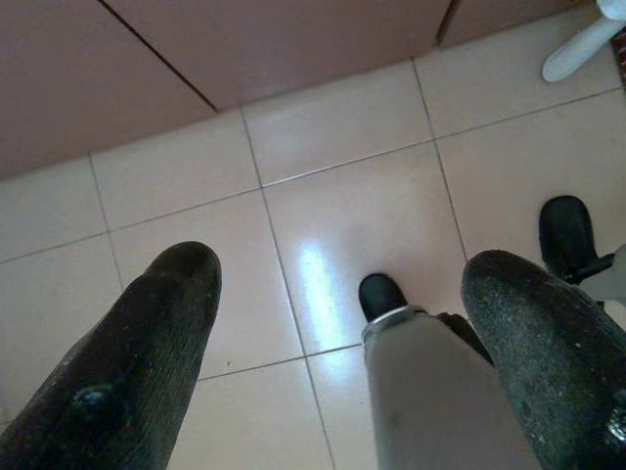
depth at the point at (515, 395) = 3.1 inches
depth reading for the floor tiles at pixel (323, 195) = 26.3 inches
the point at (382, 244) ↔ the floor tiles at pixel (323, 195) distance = 5.1 inches
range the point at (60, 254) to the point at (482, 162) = 29.9 inches
